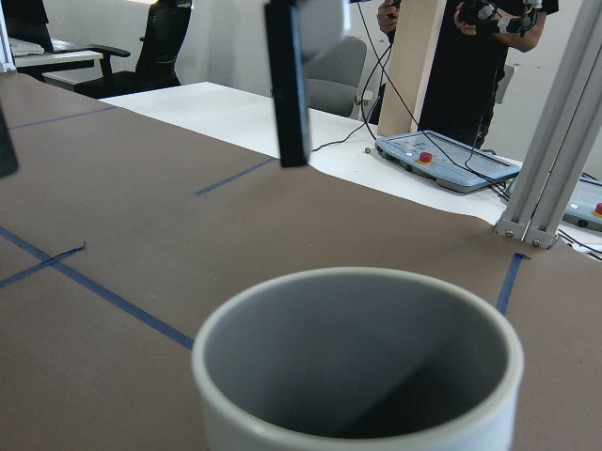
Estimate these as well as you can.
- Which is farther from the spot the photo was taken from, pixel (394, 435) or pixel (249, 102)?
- Pixel (249, 102)
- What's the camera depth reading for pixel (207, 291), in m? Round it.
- ~0.42 m
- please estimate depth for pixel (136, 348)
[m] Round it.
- ~0.35 m
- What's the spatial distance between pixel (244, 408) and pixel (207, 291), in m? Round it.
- ~0.30 m
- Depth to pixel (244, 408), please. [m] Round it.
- ~0.13 m
